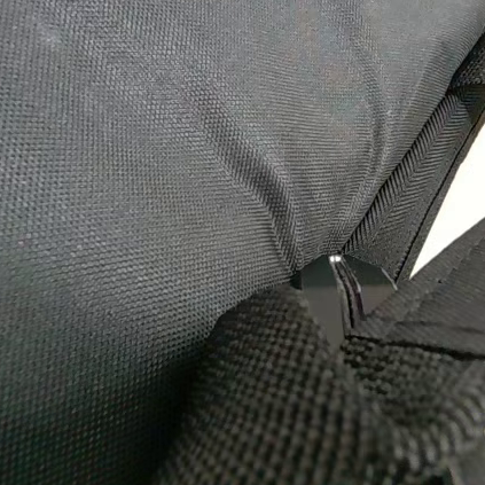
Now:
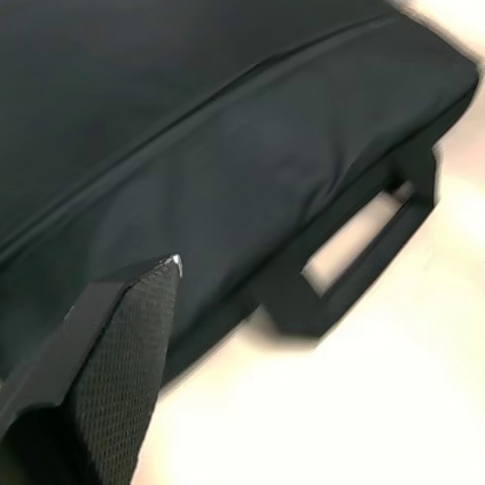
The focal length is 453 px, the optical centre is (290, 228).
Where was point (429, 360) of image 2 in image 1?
out of view
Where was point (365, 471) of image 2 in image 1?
out of view
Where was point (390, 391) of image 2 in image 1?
out of view
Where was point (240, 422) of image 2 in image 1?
out of view
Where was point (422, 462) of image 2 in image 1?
out of view
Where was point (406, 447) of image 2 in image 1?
out of view
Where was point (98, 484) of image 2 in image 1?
on the gripper
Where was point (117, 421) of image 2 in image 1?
on the gripper
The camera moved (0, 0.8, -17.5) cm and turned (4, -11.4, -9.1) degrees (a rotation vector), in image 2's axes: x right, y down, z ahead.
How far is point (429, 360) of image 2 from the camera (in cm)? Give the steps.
Same point in image 1: out of view, so can't triangulate
Depth ≈ 25.0 cm
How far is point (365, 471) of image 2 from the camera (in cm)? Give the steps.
Same point in image 1: out of view, so can't triangulate
Depth ≈ 21.6 cm
